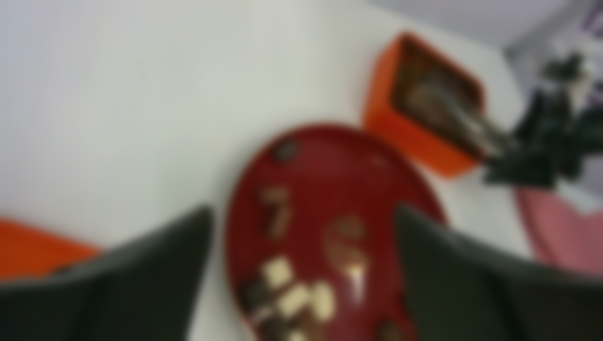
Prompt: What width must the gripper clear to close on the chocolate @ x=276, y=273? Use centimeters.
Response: 2.6

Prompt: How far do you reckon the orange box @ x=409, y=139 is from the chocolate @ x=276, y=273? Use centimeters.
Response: 26.3

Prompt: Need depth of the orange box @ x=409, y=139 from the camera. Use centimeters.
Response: 43.4

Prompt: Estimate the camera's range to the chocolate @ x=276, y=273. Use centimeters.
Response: 30.1

